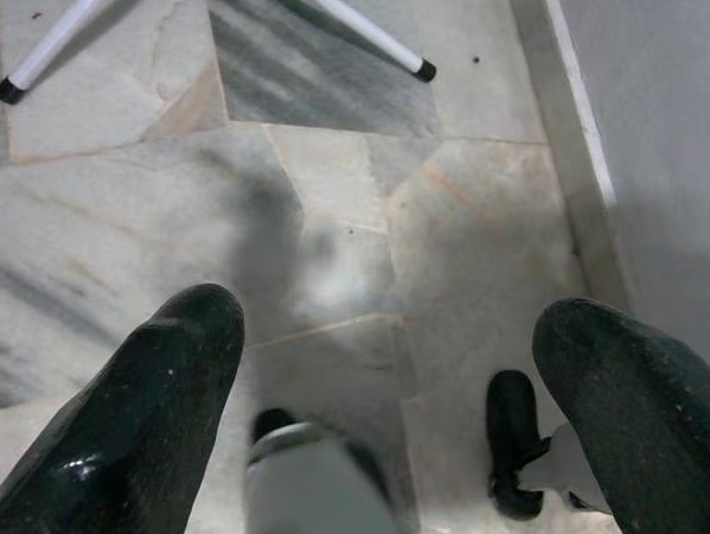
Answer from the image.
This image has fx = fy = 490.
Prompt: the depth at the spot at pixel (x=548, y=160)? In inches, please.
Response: approximately 29.6 inches

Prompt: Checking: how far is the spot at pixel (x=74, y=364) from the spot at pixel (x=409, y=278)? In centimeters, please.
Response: approximately 45.3 centimeters

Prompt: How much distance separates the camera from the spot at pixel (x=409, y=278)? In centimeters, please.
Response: approximately 69.2 centimeters

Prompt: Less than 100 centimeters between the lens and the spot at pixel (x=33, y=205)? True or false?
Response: true

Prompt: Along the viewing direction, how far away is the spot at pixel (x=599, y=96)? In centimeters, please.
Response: approximately 65.8 centimeters

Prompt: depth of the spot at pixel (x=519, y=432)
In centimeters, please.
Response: approximately 63.6 centimeters

